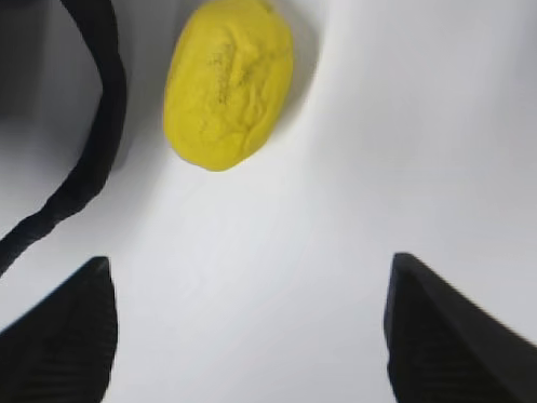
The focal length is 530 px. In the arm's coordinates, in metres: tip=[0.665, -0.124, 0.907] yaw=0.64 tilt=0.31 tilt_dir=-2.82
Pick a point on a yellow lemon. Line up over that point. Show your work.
Yellow lemon: pixel (228, 81)
Where the gripper would land: (319, 154)
Gap right in the image ≈ -0.028 m
Gap up in the image ≈ 0.036 m
Image right, in the arm's axes = (cos(yaw), sin(yaw)) = (cos(0.64), sin(0.64)) = (0.802, 0.597)
Image up, in the arm's axes = (-sin(yaw), cos(yaw)) = (-0.597, 0.802)
Move = gap right × image right + gap up × image up = -0.028 × (0.802, 0.597) + 0.036 × (-0.597, 0.802) = (-0.044, 0.012) m
New position = tip + move = (0.665, -0.124) + (-0.044, 0.012) = (0.621, -0.112) m
Length of the move = √((-0.044)² + 0.012²) = 0.046 m
Lined up before moving (within 0.02 m)? 0.046 ≥ 0.02, so no
